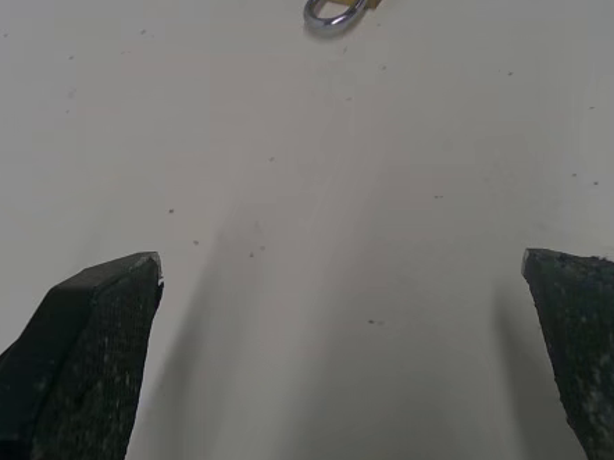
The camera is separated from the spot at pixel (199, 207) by 15 centimeters.
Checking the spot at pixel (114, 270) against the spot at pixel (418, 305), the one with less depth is the spot at pixel (114, 270).
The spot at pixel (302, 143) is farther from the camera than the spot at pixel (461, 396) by 4 centimeters.
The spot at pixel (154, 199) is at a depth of 16 centimeters.
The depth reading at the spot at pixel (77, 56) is 20 centimeters.
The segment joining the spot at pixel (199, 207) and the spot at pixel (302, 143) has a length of 3 centimeters.
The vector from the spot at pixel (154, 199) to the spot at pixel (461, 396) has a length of 10 centimeters.
